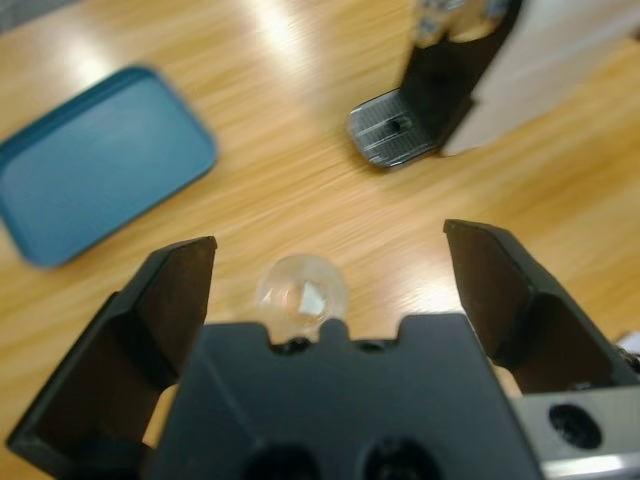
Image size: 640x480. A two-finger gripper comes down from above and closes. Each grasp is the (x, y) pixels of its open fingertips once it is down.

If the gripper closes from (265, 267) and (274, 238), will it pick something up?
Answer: No

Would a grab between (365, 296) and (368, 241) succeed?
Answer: No

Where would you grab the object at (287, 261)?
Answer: [[306, 275], [311, 248]]

